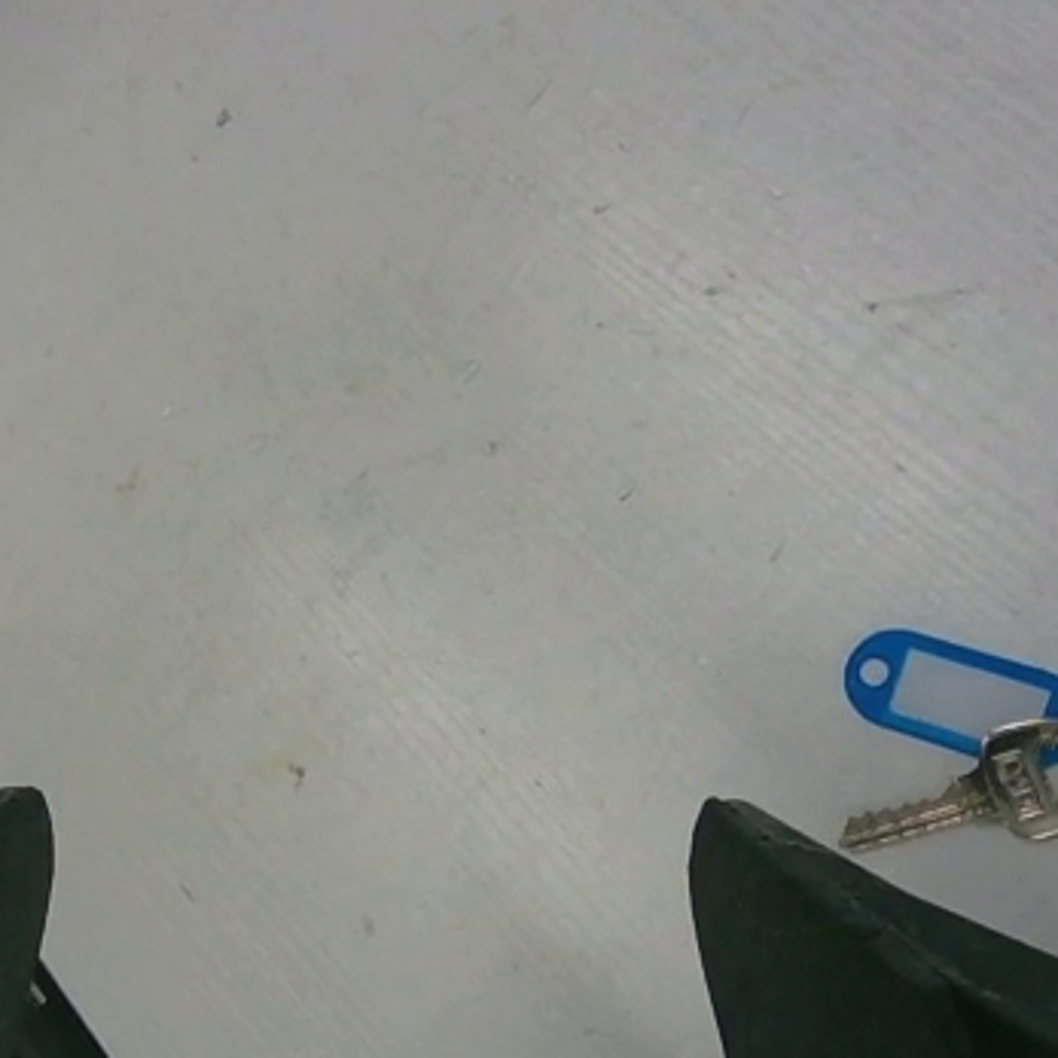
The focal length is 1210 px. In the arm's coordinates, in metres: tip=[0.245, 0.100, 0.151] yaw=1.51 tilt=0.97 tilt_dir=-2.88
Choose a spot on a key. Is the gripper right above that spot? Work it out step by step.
Key: pixel (1013, 794)
Going straight down, the gripper lands at: (648, 772)
Gap right in the picture ≈ 0.078 m
Gap up in the picture ≈ -0.002 m
Picture right, in the arm's axes = (cos(yaw), sin(yaw)) = (cos(1.51), sin(1.51)) = (0.061, 0.998)
Picture up, in the arm's axes = (-sin(yaw), cos(yaw)) = (-0.998, 0.061)
Move = gap right · picture right + gap up · picture up = 0.078 · (0.061, 0.998) + (-0.002) · (-0.998, 0.061) = (0.007, 0.078) m
Goal = tip + move = (0.245, 0.100) + (0.007, 0.078) = (0.252, 0.178) m
Distance to move = √(0.007² + 0.078²) = 0.078 m
Lined up (within 0.02 m)? 0.078 ≥ 0.02, so no
